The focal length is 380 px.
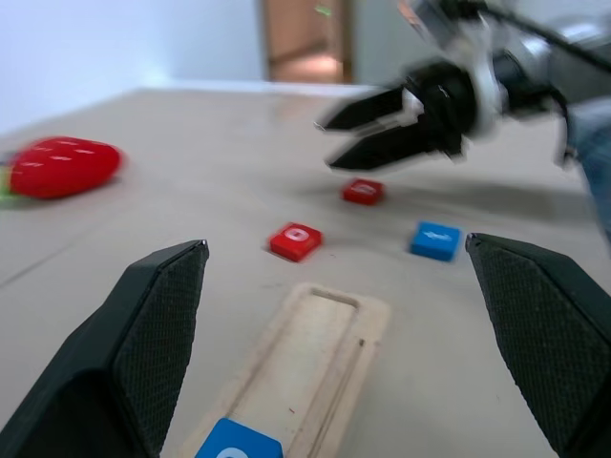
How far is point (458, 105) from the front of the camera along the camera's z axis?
10.03 inches

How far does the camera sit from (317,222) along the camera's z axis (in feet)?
1.016

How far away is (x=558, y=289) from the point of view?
0.068 meters

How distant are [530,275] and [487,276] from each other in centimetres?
1.8

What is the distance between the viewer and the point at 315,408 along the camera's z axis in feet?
0.568

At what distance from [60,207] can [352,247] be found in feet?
0.935

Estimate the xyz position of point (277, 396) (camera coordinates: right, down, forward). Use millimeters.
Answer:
(-15, 81, 179)

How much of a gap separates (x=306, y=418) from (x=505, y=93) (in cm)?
25.4

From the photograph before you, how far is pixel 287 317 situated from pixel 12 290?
0.199 meters

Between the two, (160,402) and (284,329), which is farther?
(284,329)

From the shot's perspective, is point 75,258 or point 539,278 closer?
point 539,278

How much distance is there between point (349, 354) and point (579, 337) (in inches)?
5.78

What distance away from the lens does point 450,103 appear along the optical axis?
25.3cm

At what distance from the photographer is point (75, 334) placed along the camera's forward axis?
6.2 cm

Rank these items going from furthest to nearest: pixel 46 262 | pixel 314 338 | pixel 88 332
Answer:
1. pixel 46 262
2. pixel 314 338
3. pixel 88 332

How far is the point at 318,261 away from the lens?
10.51 inches

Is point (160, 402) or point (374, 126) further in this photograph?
point (374, 126)

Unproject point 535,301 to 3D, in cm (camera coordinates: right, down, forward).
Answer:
(4.5, 1.4, 7.4)

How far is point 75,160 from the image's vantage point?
361 millimetres

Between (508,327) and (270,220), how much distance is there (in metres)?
0.245

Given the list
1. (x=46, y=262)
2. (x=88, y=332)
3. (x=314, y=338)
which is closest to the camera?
(x=88, y=332)

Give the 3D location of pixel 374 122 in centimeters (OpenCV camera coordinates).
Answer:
(5.6, -9.0, 32.0)

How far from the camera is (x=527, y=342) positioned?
7.6cm
